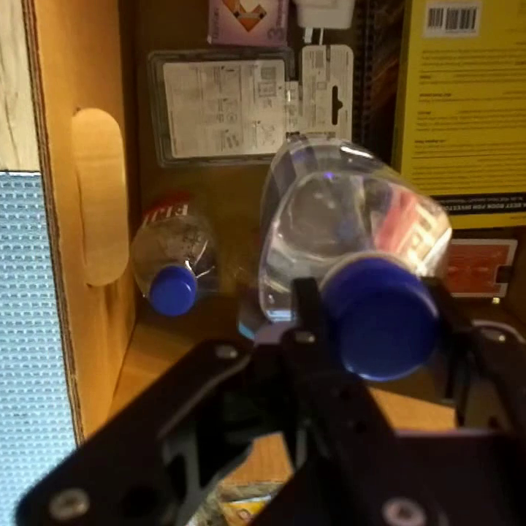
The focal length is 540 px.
1. Give me the width of the white label near x=227, y=92, please.
9.6 cm
2. How far into the scene is the white label near x=227, y=92, counting from the camera?
43.4 cm
